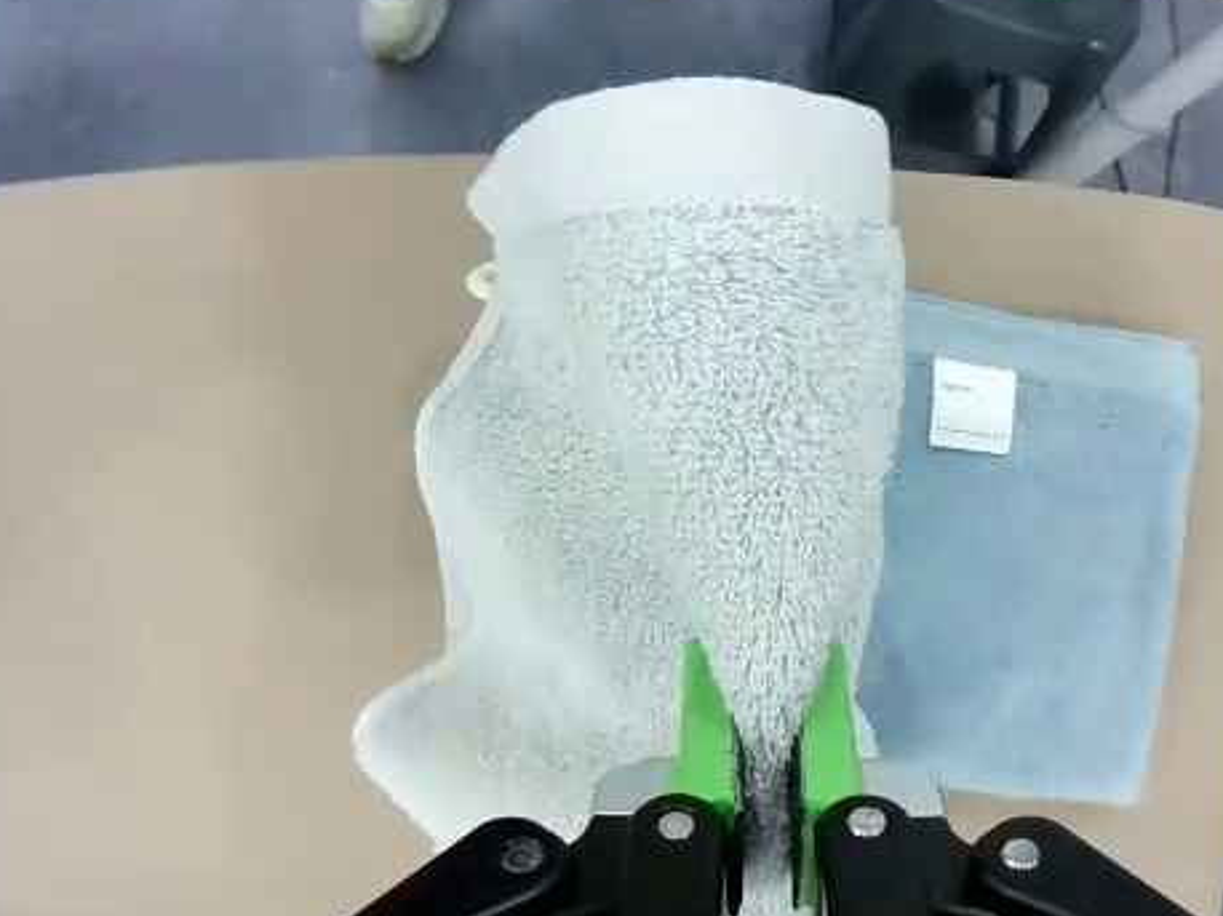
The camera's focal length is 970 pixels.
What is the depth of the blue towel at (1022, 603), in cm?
36.1
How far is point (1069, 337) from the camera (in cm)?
35.0
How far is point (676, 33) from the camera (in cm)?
126.1
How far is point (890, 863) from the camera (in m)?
0.096
